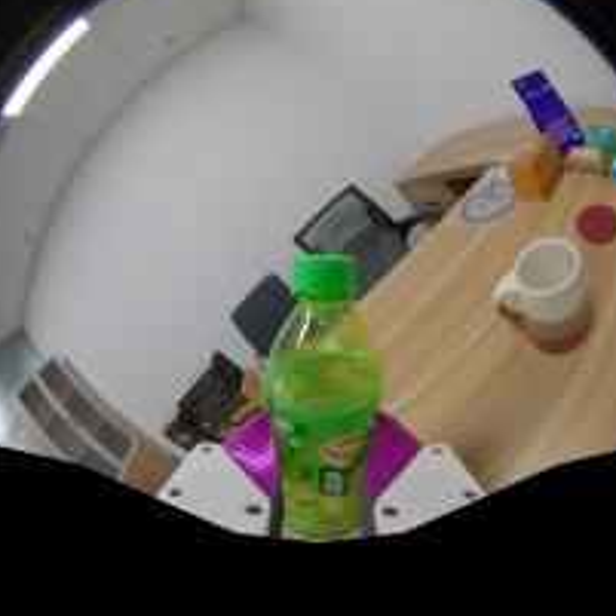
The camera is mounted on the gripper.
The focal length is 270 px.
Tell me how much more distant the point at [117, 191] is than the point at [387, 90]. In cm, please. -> That's about 37.1cm.
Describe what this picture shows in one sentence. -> A gripper with purple pads holds a green-capped drink bottle in an office, with a mug and various items on a wooden desk to the right and chairs behind it.
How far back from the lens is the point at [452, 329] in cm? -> The camera is 30.8cm from the point at [452, 329].
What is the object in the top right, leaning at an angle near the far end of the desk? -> A purple-blue box or packet
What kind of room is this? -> An office
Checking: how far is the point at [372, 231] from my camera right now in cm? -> Maybe 112.3cm.
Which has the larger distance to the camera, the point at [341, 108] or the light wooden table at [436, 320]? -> That's the point at [341, 108].
